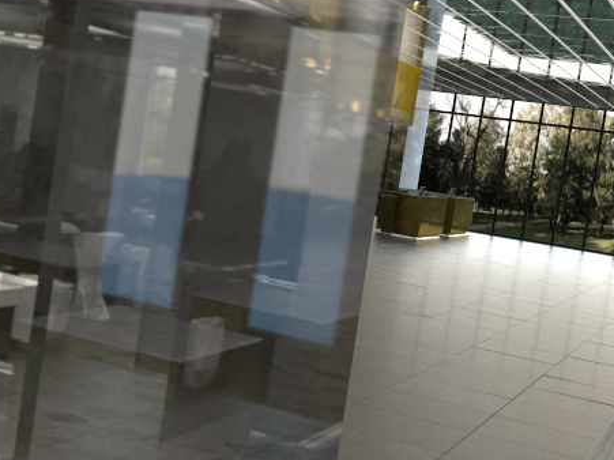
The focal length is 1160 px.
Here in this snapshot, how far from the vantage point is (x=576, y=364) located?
61.7 feet

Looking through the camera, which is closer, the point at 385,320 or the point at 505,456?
the point at 505,456

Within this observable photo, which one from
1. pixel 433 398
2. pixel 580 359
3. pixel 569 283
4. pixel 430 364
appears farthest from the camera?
pixel 569 283

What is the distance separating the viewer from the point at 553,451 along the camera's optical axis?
1249cm

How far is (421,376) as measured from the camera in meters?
15.4

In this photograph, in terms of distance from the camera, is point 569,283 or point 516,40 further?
point 569,283

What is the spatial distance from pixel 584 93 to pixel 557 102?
7.20m

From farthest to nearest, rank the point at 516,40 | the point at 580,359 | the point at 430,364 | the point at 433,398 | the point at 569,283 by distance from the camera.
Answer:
the point at 569,283
the point at 516,40
the point at 580,359
the point at 430,364
the point at 433,398

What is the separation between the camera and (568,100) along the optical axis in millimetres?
48124

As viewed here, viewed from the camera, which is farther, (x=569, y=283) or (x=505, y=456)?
(x=569, y=283)

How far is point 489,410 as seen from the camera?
45.9ft

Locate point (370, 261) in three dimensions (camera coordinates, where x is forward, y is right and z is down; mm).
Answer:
(30405, 1512, 785)

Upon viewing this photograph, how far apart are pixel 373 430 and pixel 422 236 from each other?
3210 cm

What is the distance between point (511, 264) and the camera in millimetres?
37169

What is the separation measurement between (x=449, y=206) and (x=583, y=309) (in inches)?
798

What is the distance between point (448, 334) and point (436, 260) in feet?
48.0

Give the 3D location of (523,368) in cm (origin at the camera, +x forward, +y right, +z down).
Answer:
(1751, 295, 193)

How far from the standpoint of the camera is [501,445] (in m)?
12.3

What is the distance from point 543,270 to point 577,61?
7158 mm

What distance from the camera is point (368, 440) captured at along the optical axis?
1145cm

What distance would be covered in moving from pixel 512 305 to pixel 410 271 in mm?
4352

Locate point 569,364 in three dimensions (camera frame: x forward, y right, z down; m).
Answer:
(18.69, 3.80, 1.98)

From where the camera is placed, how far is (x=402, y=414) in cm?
1289
